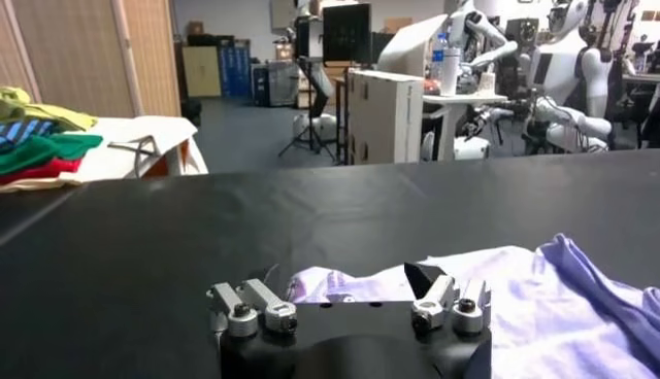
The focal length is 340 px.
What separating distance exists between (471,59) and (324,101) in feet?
5.027

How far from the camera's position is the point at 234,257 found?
1.159 ft

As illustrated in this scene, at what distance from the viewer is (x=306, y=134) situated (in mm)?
3815

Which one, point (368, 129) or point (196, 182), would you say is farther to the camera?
point (368, 129)

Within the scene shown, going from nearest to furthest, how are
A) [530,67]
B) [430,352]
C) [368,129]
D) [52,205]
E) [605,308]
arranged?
[430,352] < [605,308] < [52,205] < [368,129] < [530,67]

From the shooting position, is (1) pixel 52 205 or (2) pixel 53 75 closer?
(1) pixel 52 205

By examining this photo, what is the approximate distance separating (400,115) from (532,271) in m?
1.103

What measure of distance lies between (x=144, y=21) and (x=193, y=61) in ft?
17.704

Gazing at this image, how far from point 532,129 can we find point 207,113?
4.828 metres

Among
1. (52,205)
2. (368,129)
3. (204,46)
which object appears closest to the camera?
(52,205)

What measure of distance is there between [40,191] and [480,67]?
2.759m

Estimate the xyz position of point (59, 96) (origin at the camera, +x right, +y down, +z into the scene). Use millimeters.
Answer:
(-1464, -508, 1809)

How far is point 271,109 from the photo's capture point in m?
5.748

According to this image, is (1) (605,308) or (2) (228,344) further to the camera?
(1) (605,308)

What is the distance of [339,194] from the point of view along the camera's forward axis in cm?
49.8

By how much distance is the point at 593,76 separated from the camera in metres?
1.631

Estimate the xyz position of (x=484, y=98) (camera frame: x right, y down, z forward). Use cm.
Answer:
(62.6, -37.4, 137.1)

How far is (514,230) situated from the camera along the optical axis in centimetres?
40.2

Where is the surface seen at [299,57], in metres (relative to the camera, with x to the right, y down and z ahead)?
(-0.277, -1.196, 3.034)

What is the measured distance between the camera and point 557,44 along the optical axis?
176.6 cm

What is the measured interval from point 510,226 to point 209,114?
559.4 centimetres

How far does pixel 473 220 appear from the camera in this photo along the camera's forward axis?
1.390 ft

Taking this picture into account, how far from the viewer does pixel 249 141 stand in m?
3.889
